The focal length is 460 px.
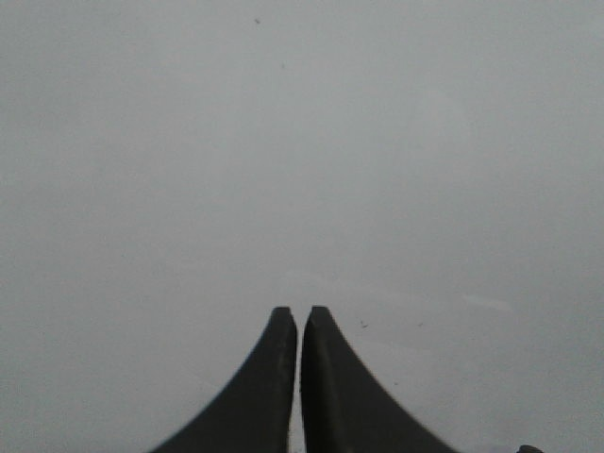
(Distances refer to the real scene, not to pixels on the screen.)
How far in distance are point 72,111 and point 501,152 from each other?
241mm

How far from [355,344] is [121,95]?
0.190 meters

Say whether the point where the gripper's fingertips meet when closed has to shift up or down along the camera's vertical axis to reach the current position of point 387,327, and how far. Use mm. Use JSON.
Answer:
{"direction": "down", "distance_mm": 35}

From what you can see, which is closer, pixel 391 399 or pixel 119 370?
pixel 391 399

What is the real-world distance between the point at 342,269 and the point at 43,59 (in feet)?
0.651

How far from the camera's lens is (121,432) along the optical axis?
25.8 centimetres

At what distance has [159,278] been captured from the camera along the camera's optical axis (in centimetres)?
25.7

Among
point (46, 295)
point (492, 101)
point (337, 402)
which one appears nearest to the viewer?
point (337, 402)

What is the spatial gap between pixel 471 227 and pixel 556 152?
0.067 meters

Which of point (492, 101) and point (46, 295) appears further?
point (492, 101)

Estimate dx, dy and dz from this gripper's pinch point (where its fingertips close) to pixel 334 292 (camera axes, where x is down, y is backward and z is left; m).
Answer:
(0.015, -0.148, -0.019)

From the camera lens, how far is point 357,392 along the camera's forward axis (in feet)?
0.252

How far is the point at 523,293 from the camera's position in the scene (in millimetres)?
270

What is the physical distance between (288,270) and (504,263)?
125 millimetres

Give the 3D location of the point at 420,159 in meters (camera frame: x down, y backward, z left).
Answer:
(-0.027, -0.268, -0.068)

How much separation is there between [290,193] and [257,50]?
83 millimetres

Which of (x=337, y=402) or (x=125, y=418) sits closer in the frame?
(x=337, y=402)

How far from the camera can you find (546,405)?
0.272m

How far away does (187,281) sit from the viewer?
25.8 cm

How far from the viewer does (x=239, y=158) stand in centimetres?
26.0

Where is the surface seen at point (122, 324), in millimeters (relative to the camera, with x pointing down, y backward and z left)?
(64, -256, 99)

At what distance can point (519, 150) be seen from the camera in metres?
0.272

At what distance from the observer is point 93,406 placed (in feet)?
0.842

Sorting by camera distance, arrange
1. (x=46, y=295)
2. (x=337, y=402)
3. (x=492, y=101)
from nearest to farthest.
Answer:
(x=337, y=402) → (x=46, y=295) → (x=492, y=101)

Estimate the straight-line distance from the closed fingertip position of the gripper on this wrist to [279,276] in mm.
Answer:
146

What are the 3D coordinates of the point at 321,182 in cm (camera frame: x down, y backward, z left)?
(-1.4, -26.4, -1.1)

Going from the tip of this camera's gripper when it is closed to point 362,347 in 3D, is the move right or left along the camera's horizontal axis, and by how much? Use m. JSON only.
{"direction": "right", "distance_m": 0.035}
